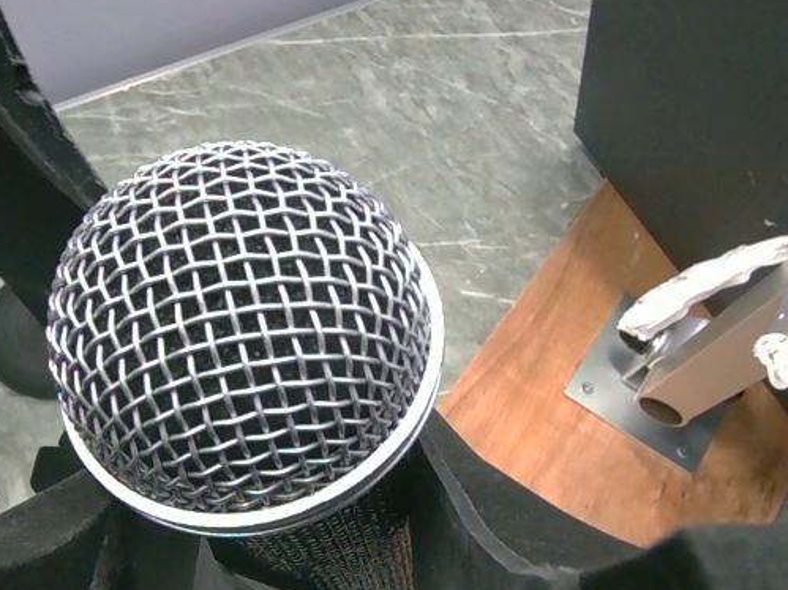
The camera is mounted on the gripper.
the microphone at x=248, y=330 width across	5.0cm
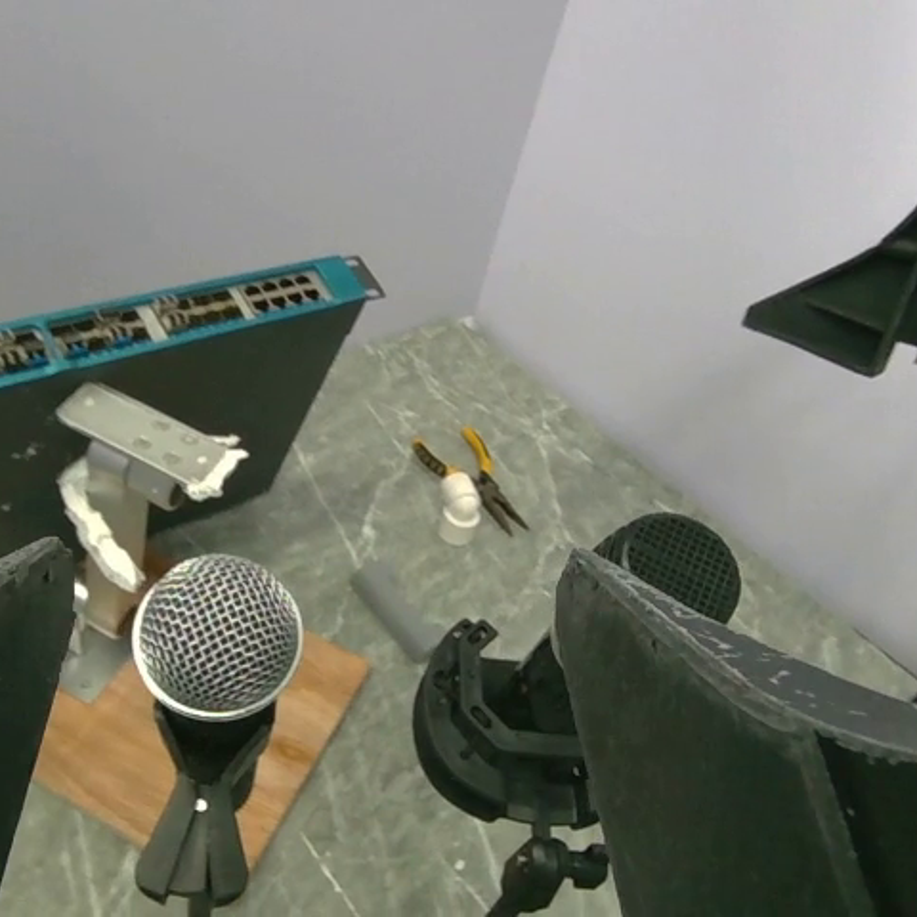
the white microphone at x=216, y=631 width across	5.2cm
